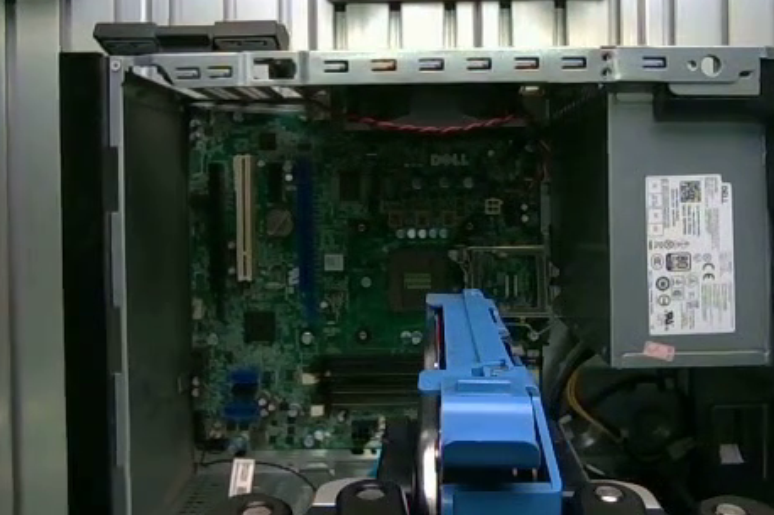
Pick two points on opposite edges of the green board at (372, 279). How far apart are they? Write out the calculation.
True span ≈ 24.2 cm
Edge pixels: (193, 279), (548, 279)
Span in the image = 548 - 193 = 355 px
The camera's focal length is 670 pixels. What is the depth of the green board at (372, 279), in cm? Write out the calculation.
Depth = focal length * true span / span in the image = 670 * 24.2 / 355 = 45.7 cm
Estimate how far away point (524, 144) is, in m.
0.463
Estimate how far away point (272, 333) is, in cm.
46.0
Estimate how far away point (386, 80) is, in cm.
30.7
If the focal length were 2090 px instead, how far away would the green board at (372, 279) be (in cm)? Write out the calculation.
Depth = focal length * true span / span in the image = 2090 * 24.2 / 355 = 142.5 cm
